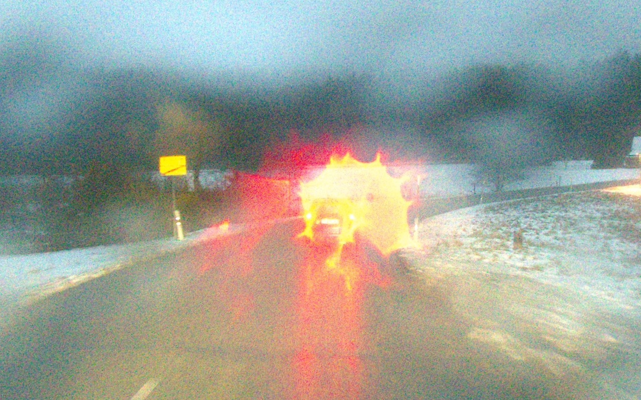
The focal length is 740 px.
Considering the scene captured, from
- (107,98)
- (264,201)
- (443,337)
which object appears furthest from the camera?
(264,201)

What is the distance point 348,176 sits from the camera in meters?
21.6

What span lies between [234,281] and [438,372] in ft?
23.5

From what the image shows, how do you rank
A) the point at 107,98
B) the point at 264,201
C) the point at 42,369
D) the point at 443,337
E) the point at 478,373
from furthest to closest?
the point at 264,201 → the point at 107,98 → the point at 443,337 → the point at 478,373 → the point at 42,369

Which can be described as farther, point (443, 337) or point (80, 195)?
point (80, 195)

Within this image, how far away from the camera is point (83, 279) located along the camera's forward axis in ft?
43.4

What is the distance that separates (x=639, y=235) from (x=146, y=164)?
22370 millimetres

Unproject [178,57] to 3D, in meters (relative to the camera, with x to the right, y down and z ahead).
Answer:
(-4.64, -4.44, 24.31)

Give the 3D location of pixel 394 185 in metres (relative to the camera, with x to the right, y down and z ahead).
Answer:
(2.40, -0.45, 24.26)

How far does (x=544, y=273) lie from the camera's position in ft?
53.9

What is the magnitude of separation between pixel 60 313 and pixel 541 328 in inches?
252

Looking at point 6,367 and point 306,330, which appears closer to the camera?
point 6,367

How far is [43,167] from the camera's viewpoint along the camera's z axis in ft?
117

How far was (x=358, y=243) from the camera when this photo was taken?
70.9 feet

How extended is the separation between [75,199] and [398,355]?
1212 inches

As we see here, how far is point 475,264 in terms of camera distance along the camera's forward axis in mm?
17816

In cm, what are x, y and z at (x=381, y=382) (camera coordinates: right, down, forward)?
(54, 155, 658)

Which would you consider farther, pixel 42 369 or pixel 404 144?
pixel 404 144

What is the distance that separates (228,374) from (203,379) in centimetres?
24

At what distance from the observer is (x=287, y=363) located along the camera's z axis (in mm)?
7422

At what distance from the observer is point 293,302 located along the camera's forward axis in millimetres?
11284

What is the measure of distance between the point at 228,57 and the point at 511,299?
15085 millimetres

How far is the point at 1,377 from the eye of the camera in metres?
6.51
